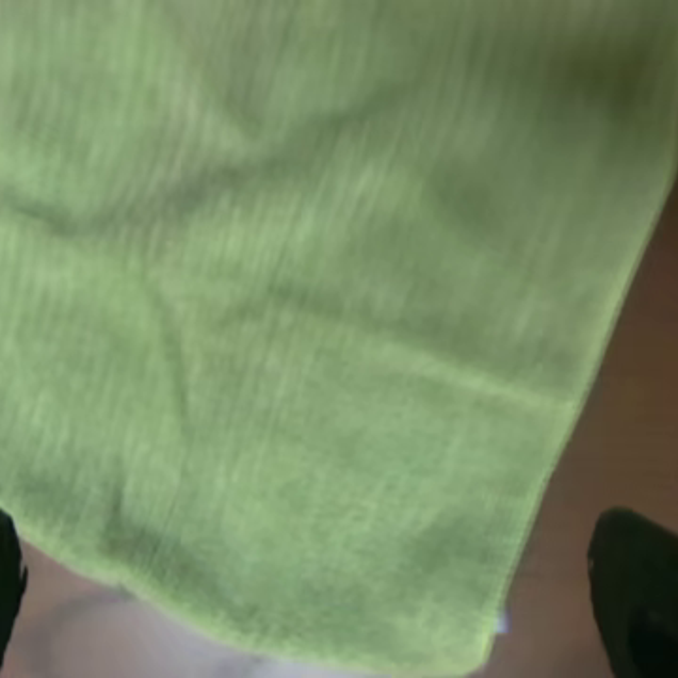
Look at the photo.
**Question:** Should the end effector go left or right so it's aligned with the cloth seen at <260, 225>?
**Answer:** Left.

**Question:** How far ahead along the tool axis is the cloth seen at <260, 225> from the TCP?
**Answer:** 0.17 m.

